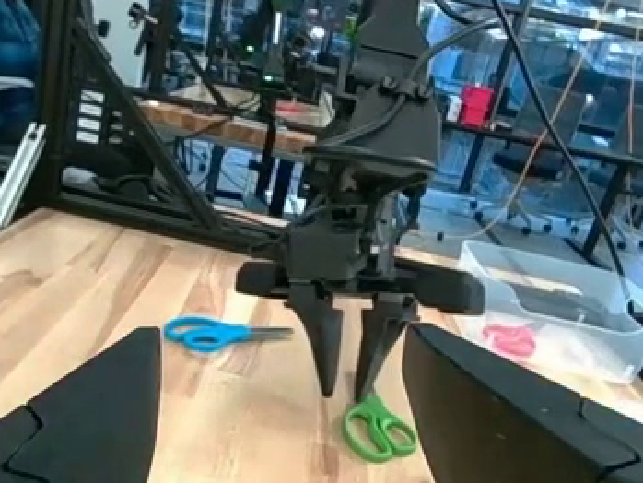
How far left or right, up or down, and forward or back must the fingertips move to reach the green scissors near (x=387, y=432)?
10 centimetres right, 23 centimetres down and 29 centimetres forward
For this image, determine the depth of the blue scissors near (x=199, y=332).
54 centimetres
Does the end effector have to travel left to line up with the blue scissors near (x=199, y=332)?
Yes
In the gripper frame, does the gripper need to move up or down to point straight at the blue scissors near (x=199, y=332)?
Down
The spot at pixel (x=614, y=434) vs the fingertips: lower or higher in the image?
Lower
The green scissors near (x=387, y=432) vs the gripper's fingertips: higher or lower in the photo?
Lower
